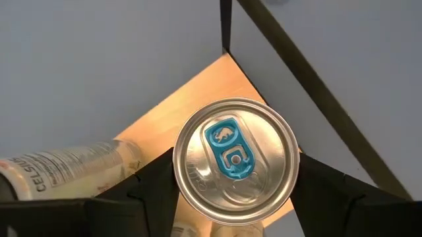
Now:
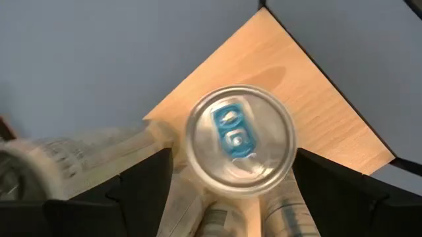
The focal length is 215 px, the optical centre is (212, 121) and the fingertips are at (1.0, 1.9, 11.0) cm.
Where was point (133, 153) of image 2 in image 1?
[101, 172]
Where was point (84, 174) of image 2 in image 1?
[52, 190]
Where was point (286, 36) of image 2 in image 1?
[243, 78]
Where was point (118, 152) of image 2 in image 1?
[87, 171]
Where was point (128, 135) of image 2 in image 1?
[98, 154]
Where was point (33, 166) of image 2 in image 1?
[10, 180]
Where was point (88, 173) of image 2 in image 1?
[56, 189]
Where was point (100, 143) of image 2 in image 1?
[71, 161]
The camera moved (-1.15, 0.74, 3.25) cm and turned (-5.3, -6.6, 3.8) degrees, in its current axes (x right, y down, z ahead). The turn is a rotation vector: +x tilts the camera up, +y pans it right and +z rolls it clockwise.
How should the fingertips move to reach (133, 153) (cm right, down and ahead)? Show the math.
Same point in image 1: (101, 172)
Lens distortion: small
With the camera's turn undone = (101, 172) rotated by (5.3, 6.6, -3.8) degrees = (135, 155)
Parallax in x = 135 - 133 = 2 px, too small to triangulate
Estimated depth: about 16.8 cm
Right of the camera: about -6.3 cm
Down from the camera: about 2.6 cm
Offset = (right, down, depth) - fingertips = (-6.3, 2.6, 16.8) - (1.0, 1.9, 11.0) = (-7.3, 0.7, 5.8) cm
Would the fingertips close on that exact spot? no
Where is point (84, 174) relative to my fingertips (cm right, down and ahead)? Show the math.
Same point in image 1: (52, 190)
Lens distortion: small
With the camera's turn undone = (52, 190) rotated by (5.3, 6.6, -3.8) degrees = (95, 173)
Parallax in x = 95 - 84 = 11 px
Pixels from centre = 95 - 212 = -117 px
Depth = (focal length * move right - pixels from centre * move ahead) / parallax = (215 * (-1.15) - (-117) * 3.25) / 11 = (-247.25 - (-380.25)) / 11 = 133 / 11 = 12.1 cm
Right of the camera: about -7.4 cm
Down from the camera: about 3.0 cm
Offset = (right, down, depth) - fingertips = (-7.4, 3.0, 12.1) - (1.0, 1.9, 11.0) = (-8.4, 1.1, 1.1) cm
Would the fingertips close on that exact spot? no
